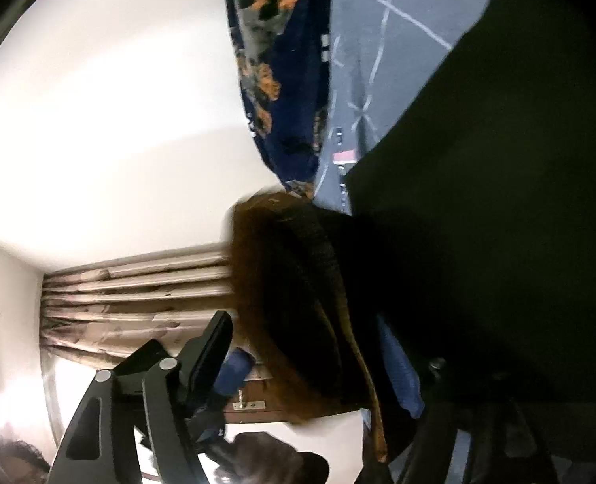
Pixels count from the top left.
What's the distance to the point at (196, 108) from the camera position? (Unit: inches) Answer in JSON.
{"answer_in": 21.7}

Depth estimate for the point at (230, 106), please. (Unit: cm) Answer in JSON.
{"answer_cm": 56.8}

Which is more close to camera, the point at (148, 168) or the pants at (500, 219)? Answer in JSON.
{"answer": "pants at (500, 219)"}

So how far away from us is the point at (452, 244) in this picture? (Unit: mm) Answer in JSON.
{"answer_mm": 109}

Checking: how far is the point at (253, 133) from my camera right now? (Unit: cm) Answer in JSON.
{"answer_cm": 65.0}

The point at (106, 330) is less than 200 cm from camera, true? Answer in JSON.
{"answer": true}

